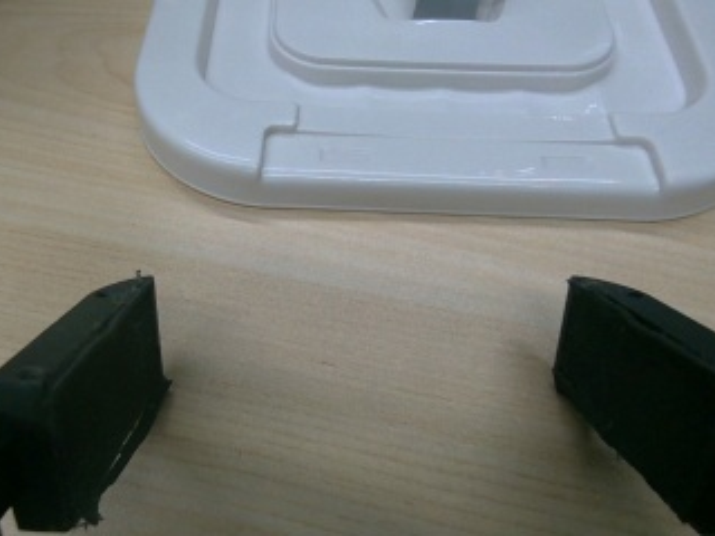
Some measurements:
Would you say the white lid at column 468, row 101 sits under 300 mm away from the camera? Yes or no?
Yes
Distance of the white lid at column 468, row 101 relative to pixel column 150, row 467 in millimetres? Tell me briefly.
Somewhere around 117 mm.
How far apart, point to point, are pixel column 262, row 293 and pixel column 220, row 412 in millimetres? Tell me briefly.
About 27 mm apart.
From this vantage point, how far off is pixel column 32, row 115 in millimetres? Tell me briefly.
131 mm, roughly.
